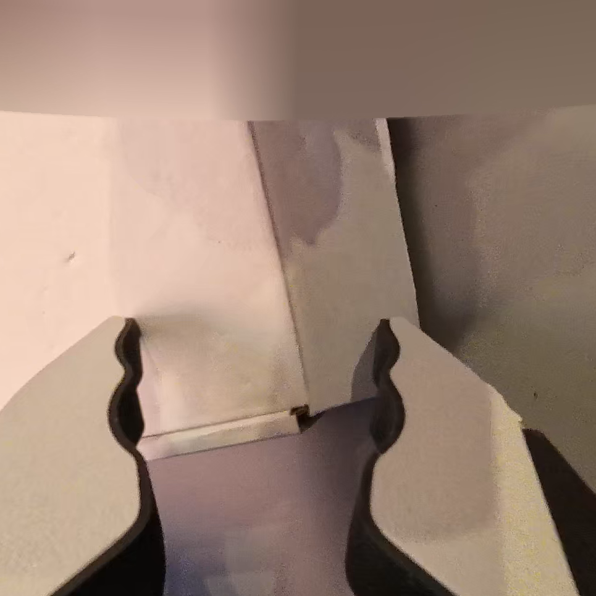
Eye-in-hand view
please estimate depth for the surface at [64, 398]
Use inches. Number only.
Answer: 4
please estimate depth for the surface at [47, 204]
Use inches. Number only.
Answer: 6
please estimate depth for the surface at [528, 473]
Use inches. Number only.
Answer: 3
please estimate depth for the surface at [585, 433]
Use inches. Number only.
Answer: 6
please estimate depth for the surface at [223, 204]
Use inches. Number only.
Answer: 5
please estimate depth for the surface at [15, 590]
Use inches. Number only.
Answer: 2
